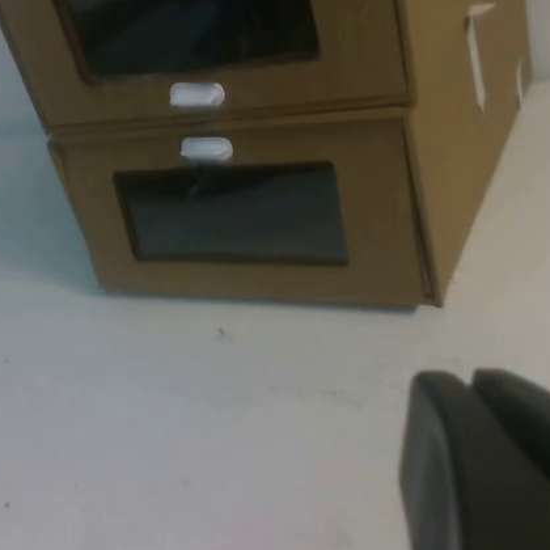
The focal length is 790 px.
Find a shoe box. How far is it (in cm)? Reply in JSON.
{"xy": [202, 22], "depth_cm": 45.8}
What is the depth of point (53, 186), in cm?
87.1
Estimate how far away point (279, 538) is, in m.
0.399
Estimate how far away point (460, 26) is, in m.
0.497
